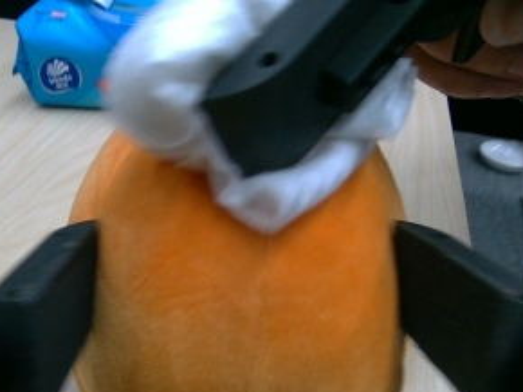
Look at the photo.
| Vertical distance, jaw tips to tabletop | 8 cm |
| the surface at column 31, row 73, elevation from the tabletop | 3 cm |
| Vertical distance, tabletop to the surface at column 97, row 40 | 6 cm |
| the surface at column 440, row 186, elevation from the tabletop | 0 cm |
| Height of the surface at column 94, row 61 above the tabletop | 4 cm |
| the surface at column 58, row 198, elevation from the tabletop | 0 cm |
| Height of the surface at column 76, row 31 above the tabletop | 6 cm |
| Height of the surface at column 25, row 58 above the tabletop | 4 cm |
